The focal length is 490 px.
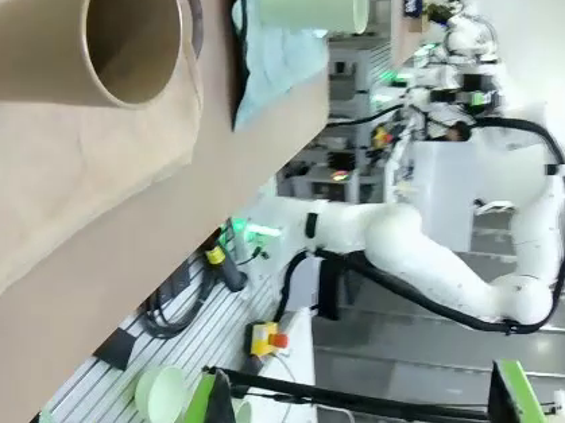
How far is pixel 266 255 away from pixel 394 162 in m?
1.683

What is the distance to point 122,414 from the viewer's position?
73.4 centimetres

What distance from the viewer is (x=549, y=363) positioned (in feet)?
12.105

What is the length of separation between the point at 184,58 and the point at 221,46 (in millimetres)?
129

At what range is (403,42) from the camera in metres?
2.385

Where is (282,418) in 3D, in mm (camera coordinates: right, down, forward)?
(-8, 562, 1254)

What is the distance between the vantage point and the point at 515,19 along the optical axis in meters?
4.121

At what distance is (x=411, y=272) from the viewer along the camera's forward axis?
948mm

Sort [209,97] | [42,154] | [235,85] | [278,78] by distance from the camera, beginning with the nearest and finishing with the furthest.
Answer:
[42,154], [209,97], [235,85], [278,78]

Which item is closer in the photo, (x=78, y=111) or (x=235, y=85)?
(x=78, y=111)

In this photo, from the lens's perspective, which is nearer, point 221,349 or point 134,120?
point 134,120

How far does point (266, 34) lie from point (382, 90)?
186.0cm

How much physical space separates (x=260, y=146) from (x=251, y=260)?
34.8 centimetres

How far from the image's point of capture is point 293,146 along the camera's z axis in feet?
3.192

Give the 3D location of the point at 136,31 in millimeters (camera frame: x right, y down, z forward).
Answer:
(-93, -112, 286)

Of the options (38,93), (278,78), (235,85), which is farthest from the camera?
(278,78)

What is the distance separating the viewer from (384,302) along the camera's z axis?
455.5 centimetres

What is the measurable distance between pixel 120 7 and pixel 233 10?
0.397m

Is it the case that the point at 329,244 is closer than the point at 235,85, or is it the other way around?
the point at 235,85

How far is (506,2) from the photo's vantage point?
4073mm

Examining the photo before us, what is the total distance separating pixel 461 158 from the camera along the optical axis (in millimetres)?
2590

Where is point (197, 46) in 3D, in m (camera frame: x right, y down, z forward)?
(-0.101, -0.191, 0.543)

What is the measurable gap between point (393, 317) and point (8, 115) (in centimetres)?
435.9
